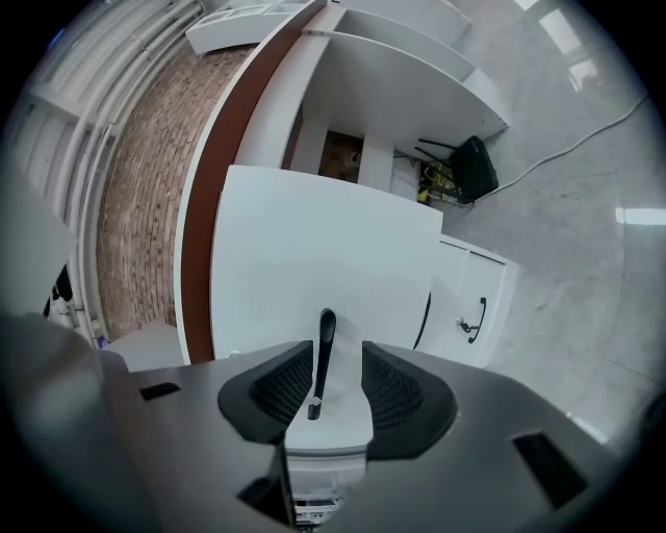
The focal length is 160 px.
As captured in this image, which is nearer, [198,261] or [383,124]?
[198,261]

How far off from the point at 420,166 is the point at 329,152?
490 mm

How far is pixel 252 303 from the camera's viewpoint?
0.335 ft

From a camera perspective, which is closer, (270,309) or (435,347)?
(270,309)

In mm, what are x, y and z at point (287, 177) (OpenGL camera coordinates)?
(-31, 59, -95)

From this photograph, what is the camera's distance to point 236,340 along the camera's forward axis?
0.104 m

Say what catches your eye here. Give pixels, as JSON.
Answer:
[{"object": "handle", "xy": [326, 329]}]

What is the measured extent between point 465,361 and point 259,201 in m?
0.527

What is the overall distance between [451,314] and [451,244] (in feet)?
0.466

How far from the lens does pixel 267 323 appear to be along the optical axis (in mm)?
105

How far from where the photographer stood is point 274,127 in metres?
0.194

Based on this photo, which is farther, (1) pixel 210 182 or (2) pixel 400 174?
(2) pixel 400 174

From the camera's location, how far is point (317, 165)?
24.21 inches

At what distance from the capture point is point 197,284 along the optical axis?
0.171 meters

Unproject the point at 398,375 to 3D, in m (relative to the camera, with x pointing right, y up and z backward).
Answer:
(0.033, -0.056, -0.067)

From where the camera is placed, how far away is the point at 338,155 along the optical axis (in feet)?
2.279

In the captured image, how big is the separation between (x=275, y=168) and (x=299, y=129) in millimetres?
565

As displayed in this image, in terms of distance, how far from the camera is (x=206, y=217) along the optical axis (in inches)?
6.73
